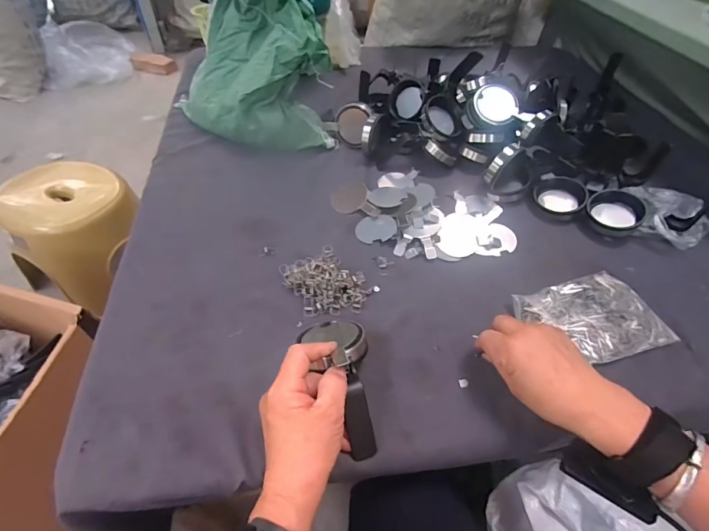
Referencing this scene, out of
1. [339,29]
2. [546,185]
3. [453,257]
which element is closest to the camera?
[453,257]

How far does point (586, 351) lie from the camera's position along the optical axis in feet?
1.352

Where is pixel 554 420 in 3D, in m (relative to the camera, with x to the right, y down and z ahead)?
(0.166, 0.129, 0.327)

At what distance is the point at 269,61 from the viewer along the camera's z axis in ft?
1.921

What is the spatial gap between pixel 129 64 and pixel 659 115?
2055 mm

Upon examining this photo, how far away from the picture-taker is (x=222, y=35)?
0.626 meters

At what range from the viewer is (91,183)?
94.4 centimetres

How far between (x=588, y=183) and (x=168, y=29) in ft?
7.334

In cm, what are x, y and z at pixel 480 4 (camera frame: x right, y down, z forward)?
(29.3, -60.7, 91.5)

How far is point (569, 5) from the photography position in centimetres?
95.3

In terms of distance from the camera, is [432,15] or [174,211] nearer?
[174,211]

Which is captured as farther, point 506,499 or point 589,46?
point 589,46

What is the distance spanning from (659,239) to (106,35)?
244.2cm

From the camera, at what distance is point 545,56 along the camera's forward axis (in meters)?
1.113

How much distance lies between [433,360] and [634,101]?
769 millimetres

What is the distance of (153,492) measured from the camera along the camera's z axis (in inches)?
12.56

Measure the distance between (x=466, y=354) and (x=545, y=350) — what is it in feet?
0.316

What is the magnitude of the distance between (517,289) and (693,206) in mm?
289

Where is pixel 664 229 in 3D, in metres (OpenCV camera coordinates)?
(0.408, -0.047, 0.519)

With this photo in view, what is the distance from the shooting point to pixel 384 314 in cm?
45.0

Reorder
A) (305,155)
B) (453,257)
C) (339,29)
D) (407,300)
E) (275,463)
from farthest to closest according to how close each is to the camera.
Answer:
(339,29) → (305,155) → (453,257) → (407,300) → (275,463)

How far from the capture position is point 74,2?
201.7 centimetres

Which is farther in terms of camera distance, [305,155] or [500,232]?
[305,155]
